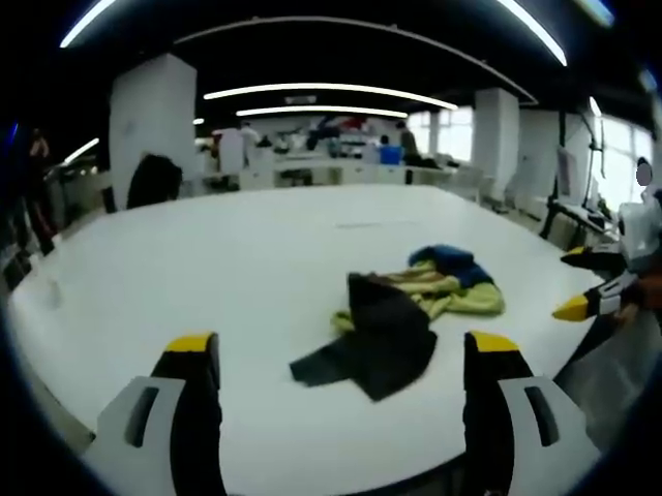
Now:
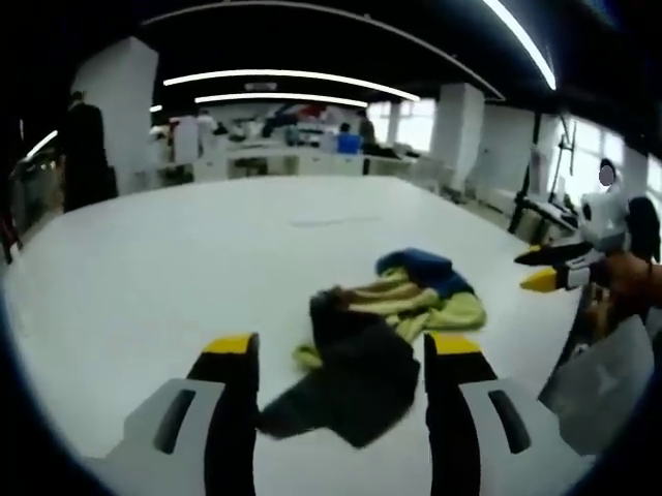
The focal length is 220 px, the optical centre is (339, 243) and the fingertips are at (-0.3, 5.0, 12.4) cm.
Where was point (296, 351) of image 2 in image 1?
[334, 317]
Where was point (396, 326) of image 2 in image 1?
[419, 301]
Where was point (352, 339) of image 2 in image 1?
[380, 307]
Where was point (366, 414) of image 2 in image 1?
[387, 371]
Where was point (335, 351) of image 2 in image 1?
[366, 318]
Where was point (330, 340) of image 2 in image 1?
[362, 306]
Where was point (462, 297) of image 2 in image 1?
[483, 286]
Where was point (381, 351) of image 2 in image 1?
[403, 322]
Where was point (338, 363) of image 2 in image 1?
[369, 328]
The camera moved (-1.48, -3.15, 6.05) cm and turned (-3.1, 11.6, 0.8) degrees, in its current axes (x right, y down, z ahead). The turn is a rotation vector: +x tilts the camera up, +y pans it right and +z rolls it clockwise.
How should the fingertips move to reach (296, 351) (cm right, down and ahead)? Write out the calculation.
In image 1: (334, 317)
Lens distortion: too large to triangulate
Depth by eye ≈ 20.2 cm
Right of the camera ≈ -4.4 cm
Down from the camera ≈ 11.0 cm
Offset = (right, down, depth) − fingertips = (-4.4, 11.0, 20.2) − (-0.3, 5.0, 12.4) = (-4.1, 6.0, 7.8) cm
Between the fingers? no
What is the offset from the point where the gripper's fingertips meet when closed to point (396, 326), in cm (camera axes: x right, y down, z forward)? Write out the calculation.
In image 1: (419, 301)
Lens distortion: small
With the camera's turn undone = (419, 301) rotated by (3.1, -11.6, -0.8) degrees = (371, 285)
Shift in y = 285 − 326 = -41 px
Pixels from centre = 285 − 243 = 42 px
Depth = (focal length × move down − pixels from centre × move ahead) / shift = (220 × (-3.15) − 42 × 6.05) / (-41) = (-693 − 254.1) / (-41) = -947.1 / (-41) = 23.1 cm
Right of the camera ≈ 6.5 cm
Down from the camera ≈ 9.3 cm
Offset = (right, down, depth) − fingertips = (6.5, 9.3, 23.1) − (-0.3, 5.0, 12.4) = (6.8, 4.3, 10.7) cm
Between the fingers? no
